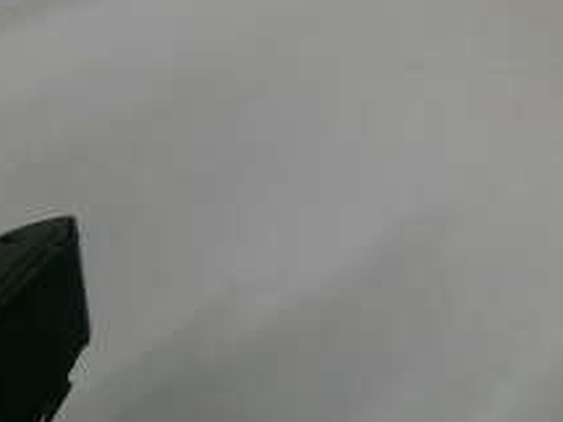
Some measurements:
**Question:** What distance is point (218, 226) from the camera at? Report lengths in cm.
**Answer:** 15.0 cm

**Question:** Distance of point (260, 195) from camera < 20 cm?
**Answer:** yes

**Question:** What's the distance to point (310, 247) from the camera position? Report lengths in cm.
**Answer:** 14.8 cm

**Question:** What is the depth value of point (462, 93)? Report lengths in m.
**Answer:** 0.183 m

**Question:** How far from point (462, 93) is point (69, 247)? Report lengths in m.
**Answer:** 0.139 m

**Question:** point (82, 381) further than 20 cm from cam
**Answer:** no

